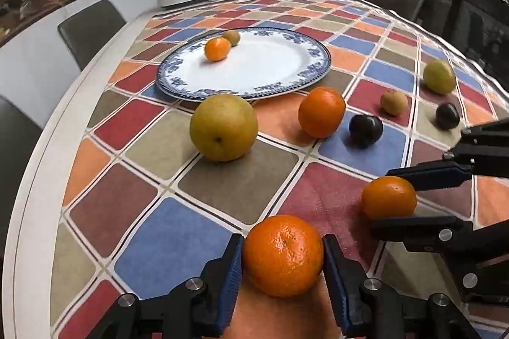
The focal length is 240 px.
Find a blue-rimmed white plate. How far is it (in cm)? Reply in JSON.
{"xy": [269, 74], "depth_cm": 24.7}
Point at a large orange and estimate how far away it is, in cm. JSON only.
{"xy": [283, 255], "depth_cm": 9.7}
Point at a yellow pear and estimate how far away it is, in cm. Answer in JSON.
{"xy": [223, 127], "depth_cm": 14.1}
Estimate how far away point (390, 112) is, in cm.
20.7
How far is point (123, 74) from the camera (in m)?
0.28
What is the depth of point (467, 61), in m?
0.38
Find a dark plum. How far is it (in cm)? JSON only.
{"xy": [366, 127], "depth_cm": 17.2}
